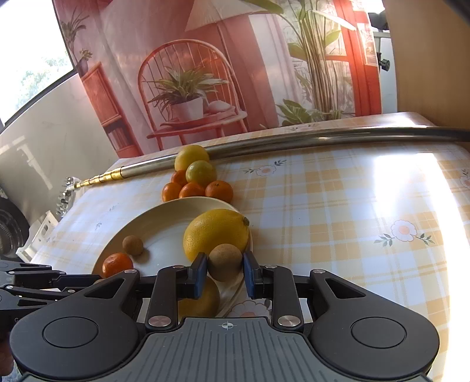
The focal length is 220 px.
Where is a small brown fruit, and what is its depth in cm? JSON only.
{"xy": [224, 261], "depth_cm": 13.0}
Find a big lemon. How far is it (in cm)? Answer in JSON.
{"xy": [214, 227], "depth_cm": 18.3}
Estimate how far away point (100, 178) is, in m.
0.528
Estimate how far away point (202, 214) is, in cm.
19.8
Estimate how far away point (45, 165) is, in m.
1.056
